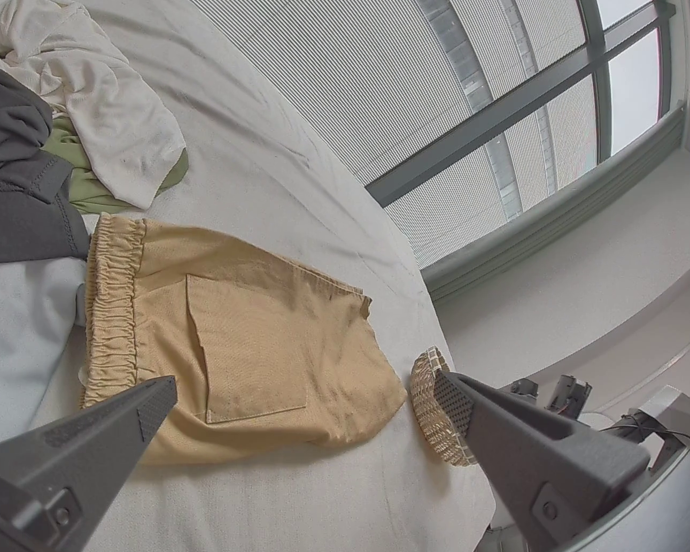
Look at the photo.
deeper of the spot at pixel (70, 165) and the spot at pixel (496, 359) = the spot at pixel (496, 359)
dist the spot at pixel (70, 165) to the spot at pixel (352, 198) = 877 millimetres
depth order the spot at pixel (388, 378) vs the spot at pixel (87, 192) - farther = the spot at pixel (388, 378)
far object the spot at pixel (266, 146) vs the spot at pixel (352, 198) = the spot at pixel (352, 198)
the spot at pixel (403, 213) to the spot at pixel (87, 192) dist = 1556 millimetres
